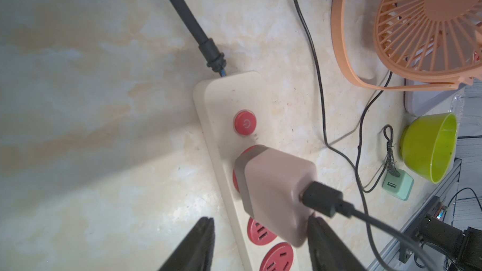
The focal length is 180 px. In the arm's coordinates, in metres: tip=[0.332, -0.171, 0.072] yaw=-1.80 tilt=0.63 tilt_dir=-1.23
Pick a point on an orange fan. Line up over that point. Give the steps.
Orange fan: at (439, 30)
Spot straight below the gripper: (230, 192)
Offset right in the picture ~ 0.176 m
Offset up in the picture ~ 0.112 m
Picture right, in the arm's axes = (cos(yaw), sin(yaw)) = (cos(-1.80), sin(-1.80)) = (-0.227, -0.974)
Picture up, in the arm's axes = (-sin(yaw), cos(yaw)) = (0.974, -0.227)
Move = offset right * picture right + offset up * picture up = 0.176 * (-0.227, -0.974) + 0.112 * (0.974, -0.227) = (0.069, -0.197) m
Goal = tip + move = (0.332, -0.171) + (0.069, -0.197) = (0.401, -0.368) m
Distance to move = sqrt(0.069**2 + (-0.197)**2) = 0.209 m
Lined up to begin with (within 0.02 m)? 0.209 >= 0.02, so no
